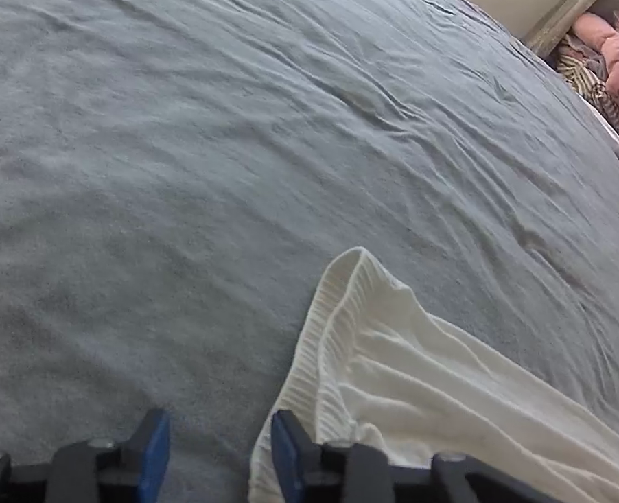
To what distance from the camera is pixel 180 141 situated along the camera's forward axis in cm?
24.9

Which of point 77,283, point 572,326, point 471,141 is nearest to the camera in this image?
point 77,283

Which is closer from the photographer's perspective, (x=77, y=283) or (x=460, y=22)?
(x=77, y=283)

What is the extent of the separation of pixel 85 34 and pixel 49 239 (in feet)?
0.547

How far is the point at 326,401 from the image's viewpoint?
188 mm

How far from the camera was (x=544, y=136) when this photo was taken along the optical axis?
0.691m

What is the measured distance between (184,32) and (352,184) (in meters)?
0.155

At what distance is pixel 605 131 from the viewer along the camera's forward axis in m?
1.188

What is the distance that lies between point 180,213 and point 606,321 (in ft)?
1.340

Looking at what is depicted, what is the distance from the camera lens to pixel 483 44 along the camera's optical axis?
88.1 centimetres

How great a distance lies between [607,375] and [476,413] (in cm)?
23.2

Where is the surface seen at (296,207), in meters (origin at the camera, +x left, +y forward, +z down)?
(0.007, 0.268, -0.023)

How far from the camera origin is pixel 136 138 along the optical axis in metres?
0.234

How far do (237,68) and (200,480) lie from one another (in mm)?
264

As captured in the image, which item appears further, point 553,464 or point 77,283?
point 553,464

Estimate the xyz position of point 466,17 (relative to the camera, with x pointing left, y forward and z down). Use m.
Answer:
(-0.359, 1.003, -0.508)

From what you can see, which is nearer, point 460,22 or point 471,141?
point 471,141

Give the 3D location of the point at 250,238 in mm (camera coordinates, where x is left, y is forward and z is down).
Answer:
(27, 235, -6)

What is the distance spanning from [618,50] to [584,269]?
1.647 metres

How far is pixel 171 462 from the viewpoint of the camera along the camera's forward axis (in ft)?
0.496

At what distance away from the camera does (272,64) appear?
0.357 m

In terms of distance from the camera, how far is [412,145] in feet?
1.269

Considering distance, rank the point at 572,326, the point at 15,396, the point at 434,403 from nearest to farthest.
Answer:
the point at 15,396
the point at 434,403
the point at 572,326
